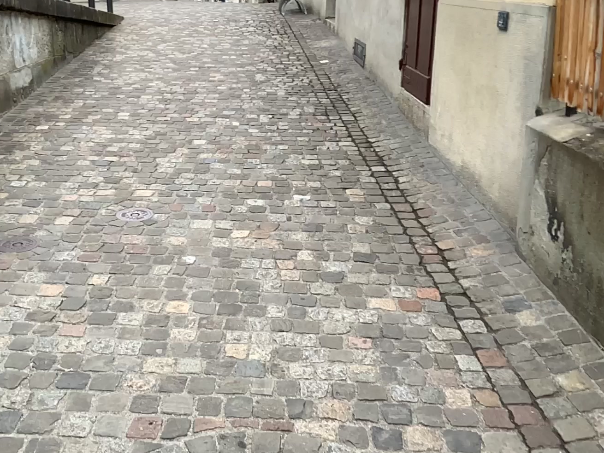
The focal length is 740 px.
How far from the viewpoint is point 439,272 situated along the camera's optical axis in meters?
3.25

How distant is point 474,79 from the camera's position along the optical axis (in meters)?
3.93

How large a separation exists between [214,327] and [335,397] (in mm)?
581

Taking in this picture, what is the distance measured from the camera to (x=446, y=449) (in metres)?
2.17

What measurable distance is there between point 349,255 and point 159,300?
3.09 ft

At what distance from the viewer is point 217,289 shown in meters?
3.02

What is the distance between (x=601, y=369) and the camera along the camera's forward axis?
99.2 inches

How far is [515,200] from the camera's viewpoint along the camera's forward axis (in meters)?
3.36

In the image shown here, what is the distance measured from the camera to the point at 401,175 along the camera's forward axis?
444cm

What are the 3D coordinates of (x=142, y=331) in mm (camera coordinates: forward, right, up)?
(2676, -584, -383)

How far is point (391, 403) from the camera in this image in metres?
2.36

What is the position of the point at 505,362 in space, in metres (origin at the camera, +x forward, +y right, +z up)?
(2.60, 0.70, -0.47)

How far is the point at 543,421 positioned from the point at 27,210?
8.73 ft

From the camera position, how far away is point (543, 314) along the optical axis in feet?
9.39

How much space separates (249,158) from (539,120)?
2132 millimetres

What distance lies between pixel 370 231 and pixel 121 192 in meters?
1.39

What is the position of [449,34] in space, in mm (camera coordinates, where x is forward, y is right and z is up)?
(4392, 882, 1150)
